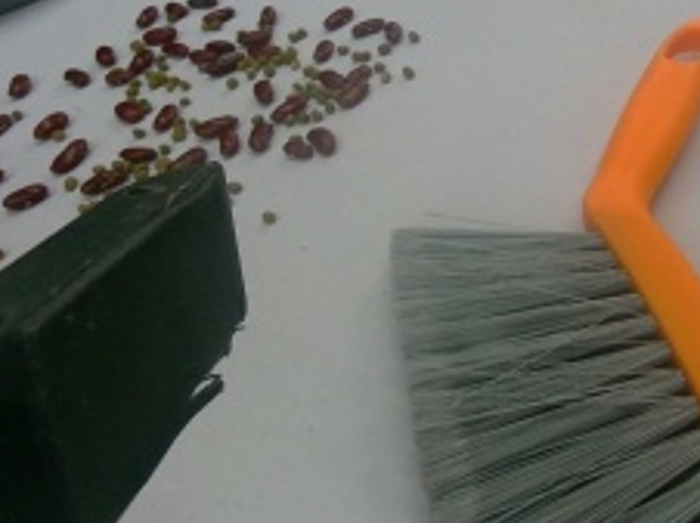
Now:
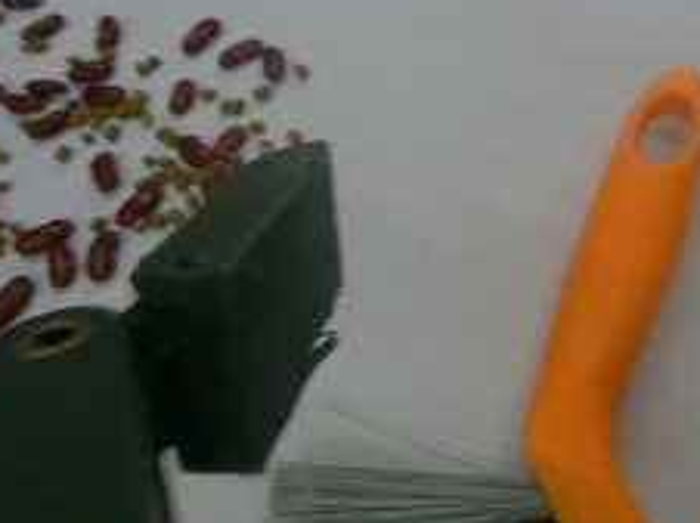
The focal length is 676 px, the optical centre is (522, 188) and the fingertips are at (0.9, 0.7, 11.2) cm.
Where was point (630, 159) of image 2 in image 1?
[664, 61]
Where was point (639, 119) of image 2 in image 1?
[670, 43]
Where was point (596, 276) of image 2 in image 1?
[638, 119]
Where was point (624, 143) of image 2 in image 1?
[659, 55]
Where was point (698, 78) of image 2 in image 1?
out of view
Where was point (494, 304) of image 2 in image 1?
[557, 160]
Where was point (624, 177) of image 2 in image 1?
[660, 70]
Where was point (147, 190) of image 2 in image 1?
[293, 102]
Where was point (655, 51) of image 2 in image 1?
[677, 17]
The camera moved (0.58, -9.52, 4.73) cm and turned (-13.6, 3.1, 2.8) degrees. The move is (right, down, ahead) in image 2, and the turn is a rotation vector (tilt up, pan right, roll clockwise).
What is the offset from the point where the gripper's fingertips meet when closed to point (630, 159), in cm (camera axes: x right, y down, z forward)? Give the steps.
In image 1: (664, 61)
Lens distortion: small
Without the rotation = (664, 61) rotated by (13.6, -3.1, -2.8) degrees = (625, -121)
Shift in y = -121 - 159 = -280 px
Pixels from centre = -121 - 188 = -309 px
Depth = (focal length * move down - pixels from centre * move ahead) / shift = (676 * (-9.52) - (-309) * 4.73) / (-280) = (-6435.52 - (-1461.57)) / (-280) = -4973.95 / (-280) = 17.8 cm
Right of the camera = (x - centre x) * depth / focal length = (630 - 522) * 17.8 / 676 = 2.8 cm
Down from the camera = (y - centre y) * depth / focal length = (159 - 188) * 17.8 / 676 = -0.8 cm
From the fingertips = (right, down, depth) - fingertips = (2.8, -0.8, 17.8) - (0.9, 0.7, 11.2) = (1.9, -1.5, 6.6) cm
Between the fingers? no
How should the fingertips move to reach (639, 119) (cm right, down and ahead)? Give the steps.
In image 1: (670, 43)
Lens distortion: small
Without the rotation = (670, 43) rotated by (13.6, -3.1, -2.8) degrees = (631, -142)
Shift in y = -142 - 119 = -261 px
Pixels from centre = -142 - 188 = -330 px
Depth = (focal length * move down - pixels from centre * move ahead) / shift = (676 * (-9.52) - (-330) * 4.73) / (-261) = (-6435.52 - (-1560.9)) / (-261) = -4874.62 / (-261) = 18.7 cm
Right of the camera = (x - centre x) * depth / focal length = (639 - 522) * 18.7 / 676 = 3.2 cm
Down from the camera = (y - centre y) * depth / focal length = (119 - 188) * 18.7 / 676 = -1.9 cm
From the fingertips = (right, down, depth) - fingertips = (3.2, -1.9, 18.7) - (0.9, 0.7, 11.2) = (2.3, -2.6, 7.5) cm
Between the fingers? no
